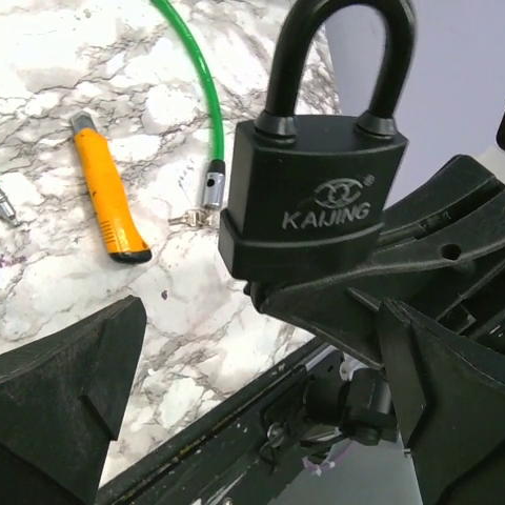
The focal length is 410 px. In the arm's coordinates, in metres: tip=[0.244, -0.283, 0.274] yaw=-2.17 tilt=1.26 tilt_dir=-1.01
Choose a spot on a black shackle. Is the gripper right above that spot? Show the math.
Black shackle: pixel (307, 16)
Going straight down, the gripper lands at: (6, 323)
Offset right in the picture ≈ -0.041 m (measured parallel to the ground, though from here the point appears right of the landing spot)
Offset up in the picture ≈ 0.065 m
Picture right, in the arm's axes = (cos(yaw), sin(yaw)) = (cos(-2.17), sin(-2.17)) = (-0.564, -0.826)
Picture up, in the arm's axes = (-sin(yaw), cos(yaw)) = (0.826, -0.564)
Move = offset right × picture right + offset up × picture up = -0.041 × (-0.564, -0.826) + 0.065 × (0.826, -0.564) = (0.077, -0.003) m
Goal = tip + move = (0.244, -0.283) + (0.077, -0.003) = (0.321, -0.286) m
Length of the move = √(0.077² + (-0.003)²) = 0.077 m
Lined up (within 0.02 m)? 0.077 ≥ 0.02, so no
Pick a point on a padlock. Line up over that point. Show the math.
Padlock: pixel (311, 176)
Going straight down, the gripper lands at: (6, 323)
Offset right in the picture ≈ -0.020 m (measured parallel to the ground, though from here the point appears right of the landing spot)
Offset up in the picture ≈ 0.035 m
Picture right, in the arm's axes = (cos(yaw), sin(yaw)) = (cos(-2.17), sin(-2.17)) = (-0.564, -0.826)
Picture up, in the arm's axes = (-sin(yaw), cos(yaw)) = (0.826, -0.564)
Move = offset right × picture right + offset up × picture up = -0.020 × (-0.564, -0.826) + 0.035 × (0.826, -0.564) = (0.040, -0.003) m
Goal = tip + move = (0.244, -0.283) + (0.040, -0.003) = (0.284, -0.286) m
Length of the move = √(0.040² + (-0.003)²) = 0.040 m
Lined up already (within 0.02 m)? 0.040 ≥ 0.02, so no
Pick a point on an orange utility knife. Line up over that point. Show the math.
Orange utility knife: pixel (124, 244)
Going straight down, the gripper lands at: (6, 323)
Offset right in the picture ≈ 0.078 m
Offset up in the picture ≈ 0.072 m
Picture right, in the arm's axes = (cos(yaw), sin(yaw)) = (cos(-2.17), sin(-2.17)) = (-0.564, -0.826)
Picture up, in the arm's axes = (-sin(yaw), cos(yaw)) = (0.826, -0.564)
Move = offset right × picture right + offset up × picture up = 0.078 × (-0.564, -0.826) + 0.072 × (0.826, -0.564) = (0.015, -0.105) m
Goal = tip + move = (0.244, -0.283) + (0.015, -0.105) = (0.259, -0.388) m
Length of the move = √(0.015² + (-0.105)²) = 0.106 m
Lined up already (within 0.02 m)? 0.106 ≥ 0.02, so no
